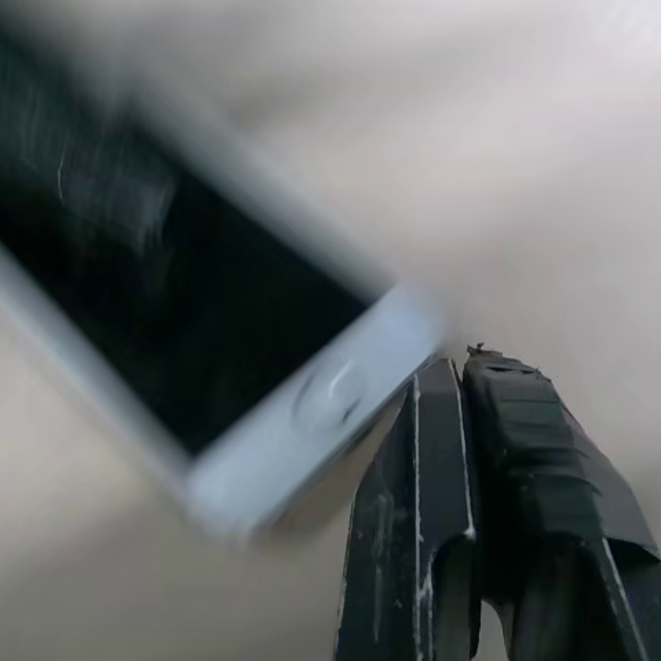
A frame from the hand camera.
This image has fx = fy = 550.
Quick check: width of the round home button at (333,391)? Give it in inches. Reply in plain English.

From the image, the width of the round home button at (333,391) is estimated at 0.4 inches.

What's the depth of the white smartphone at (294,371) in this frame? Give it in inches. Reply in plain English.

The camera sees the white smartphone at (294,371) at a depth of 4.2 inches.

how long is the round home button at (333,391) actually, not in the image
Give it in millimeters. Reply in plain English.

Taking its longest dimension, the round home button at (333,391) measures about 15 millimeters.

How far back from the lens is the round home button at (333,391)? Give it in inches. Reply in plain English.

The depth of the round home button at (333,391) is 4.1 inches.

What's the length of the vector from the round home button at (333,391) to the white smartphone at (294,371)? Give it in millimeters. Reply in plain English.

The round home button at (333,391) and the white smartphone at (294,371) sit about 9 millimeters from each other.

